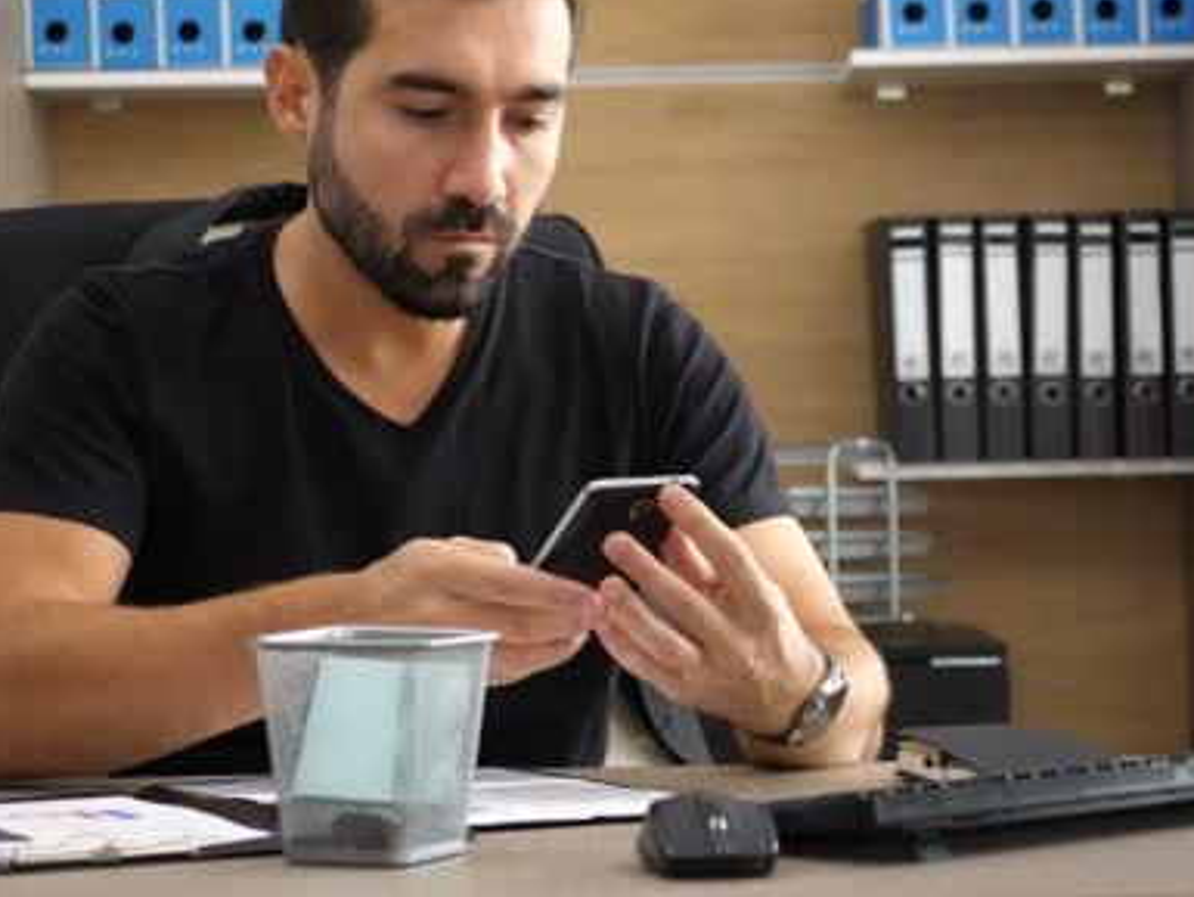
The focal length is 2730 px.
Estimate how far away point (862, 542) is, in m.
3.764
